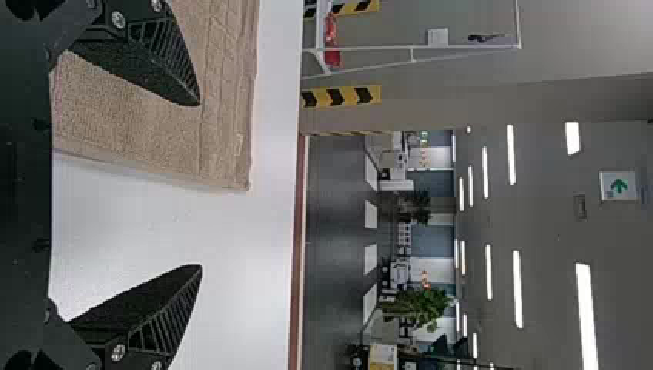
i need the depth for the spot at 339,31 The camera sees the spot at 339,31 at a depth of 2.32m.
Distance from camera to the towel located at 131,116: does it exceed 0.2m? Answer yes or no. Yes
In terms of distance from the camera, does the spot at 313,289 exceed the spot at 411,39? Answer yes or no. Yes
